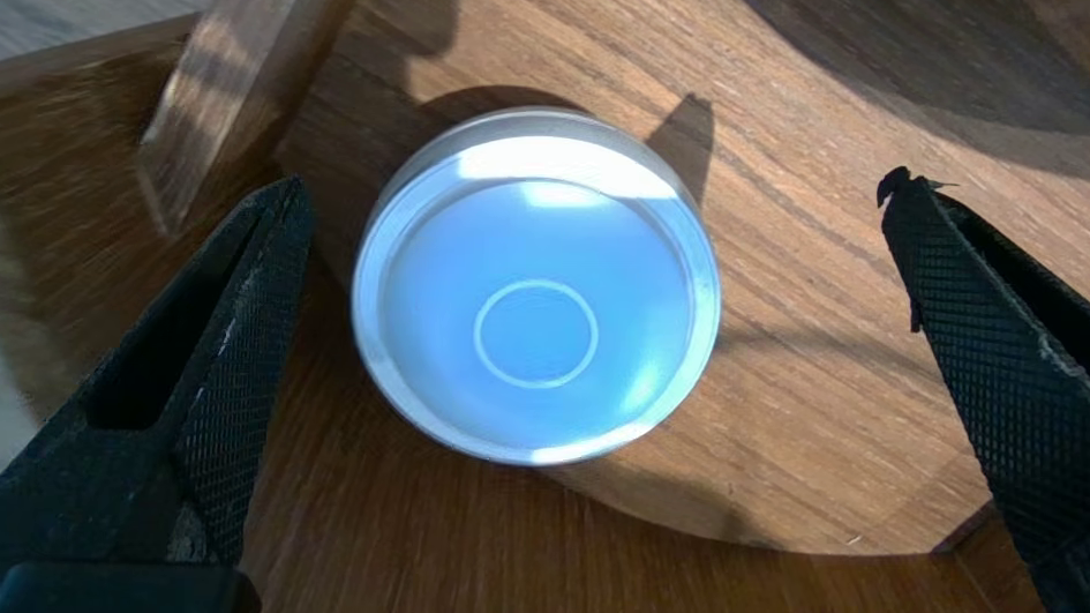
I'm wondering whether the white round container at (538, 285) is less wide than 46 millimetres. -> no
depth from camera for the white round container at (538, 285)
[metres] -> 0.148
